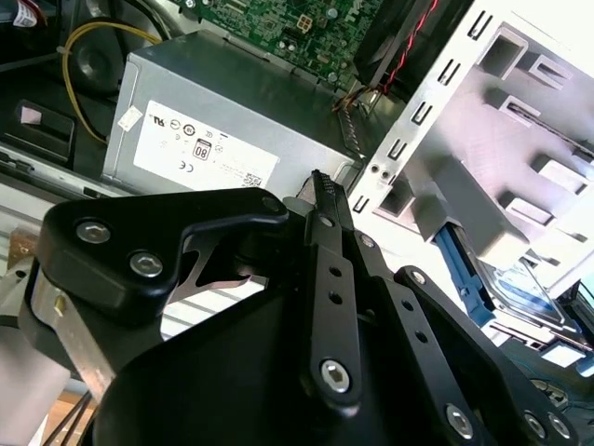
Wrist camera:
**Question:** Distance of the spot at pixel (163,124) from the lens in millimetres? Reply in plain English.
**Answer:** The depth of the spot at pixel (163,124) is 205 mm.

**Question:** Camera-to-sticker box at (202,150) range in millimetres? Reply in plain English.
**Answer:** The estimated depth of the sticker box at (202,150) from the camera is 213 mm.

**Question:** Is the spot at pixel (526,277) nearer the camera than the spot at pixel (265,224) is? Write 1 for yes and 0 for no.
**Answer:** 0

